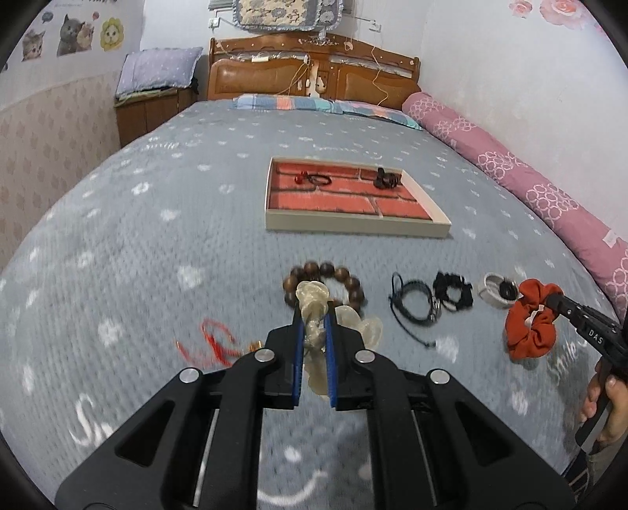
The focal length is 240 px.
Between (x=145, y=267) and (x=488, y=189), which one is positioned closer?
(x=145, y=267)

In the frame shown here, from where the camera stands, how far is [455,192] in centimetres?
61.8

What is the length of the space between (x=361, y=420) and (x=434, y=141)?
60.16 inches

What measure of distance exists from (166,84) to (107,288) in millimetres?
1764

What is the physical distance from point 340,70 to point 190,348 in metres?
2.085

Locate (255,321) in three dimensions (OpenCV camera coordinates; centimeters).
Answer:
(-6.2, 7.6, 24.6)

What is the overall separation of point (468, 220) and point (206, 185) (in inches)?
23.50

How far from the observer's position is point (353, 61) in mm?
1572

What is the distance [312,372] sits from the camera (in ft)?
0.360

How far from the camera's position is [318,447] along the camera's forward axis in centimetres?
15.0

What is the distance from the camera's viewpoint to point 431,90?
1.546 meters

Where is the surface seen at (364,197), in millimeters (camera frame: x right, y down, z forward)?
(105, -107, 486)

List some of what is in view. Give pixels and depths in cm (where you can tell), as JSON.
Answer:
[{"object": "brown bead bracelet", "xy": [345, 281]}, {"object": "black scrunchie", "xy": [453, 292], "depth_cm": 31.4}, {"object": "pink bolster", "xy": [529, 192]}, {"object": "white watch", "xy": [494, 292], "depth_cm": 32.4}, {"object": "black cord bracelet", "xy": [413, 304]}, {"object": "red cord bracelet", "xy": [214, 345]}]

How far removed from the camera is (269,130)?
87.5 cm

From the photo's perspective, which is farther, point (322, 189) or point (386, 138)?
point (386, 138)

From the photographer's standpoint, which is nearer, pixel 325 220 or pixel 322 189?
pixel 325 220

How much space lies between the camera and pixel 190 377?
0.058 metres

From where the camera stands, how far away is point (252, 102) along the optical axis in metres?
1.274
